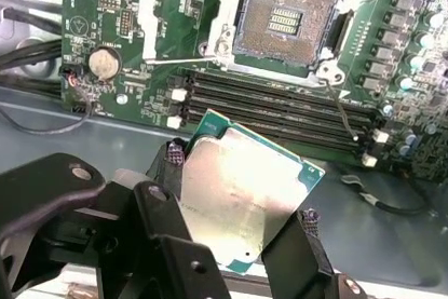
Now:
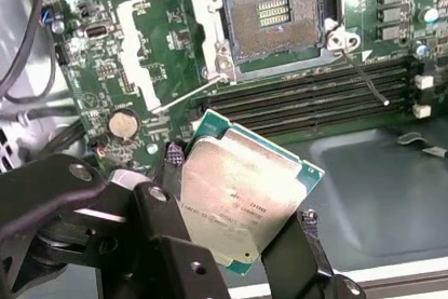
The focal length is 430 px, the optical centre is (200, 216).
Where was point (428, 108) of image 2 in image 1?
[374, 160]
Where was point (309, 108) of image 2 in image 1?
[279, 120]
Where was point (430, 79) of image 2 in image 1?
[385, 136]
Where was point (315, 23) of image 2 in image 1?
[315, 47]
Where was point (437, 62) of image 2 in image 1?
[394, 124]
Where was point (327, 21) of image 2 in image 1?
[325, 49]
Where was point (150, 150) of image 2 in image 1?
[119, 100]
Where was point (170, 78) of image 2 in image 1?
[167, 38]
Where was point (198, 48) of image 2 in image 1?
[206, 21]
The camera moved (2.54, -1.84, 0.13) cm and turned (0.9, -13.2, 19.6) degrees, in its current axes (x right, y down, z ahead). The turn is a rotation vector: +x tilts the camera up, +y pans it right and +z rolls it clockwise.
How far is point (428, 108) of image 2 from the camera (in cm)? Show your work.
Match in image 1: (374, 160)
Lens distortion: small
Corrected for the turn = (374, 160) rotated by (-0.9, 13.2, -19.6) degrees = (467, 80)
Parallax in x = 467 - 428 = 39 px
Pixels from centre = 467 - 200 = 267 px
Depth = (focal length * move right - pixels from centre * move ahead) / parallax = (430 * 2.54 - 267 * 0.13) / 39 = (1092.2 - 34.71) / 39 = 1057.49 / 39 = 27.1 cm
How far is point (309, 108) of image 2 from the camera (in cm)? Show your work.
Match in image 1: (279, 120)
Lens distortion: small
Corrected for the turn = (279, 120) rotated by (-0.9, 13.2, -19.6) degrees = (346, 82)
Parallax in x = 346 - 309 = 37 px
Pixels from centre = 346 - 200 = 146 px
Depth = (focal length * move right - pixels from centre * move ahead) / parallax = (430 * 2.54 - 146 * 0.13) / 37 = (1092.2 - 18.98) / 37 = 1073.22 / 37 = 29.0 cm
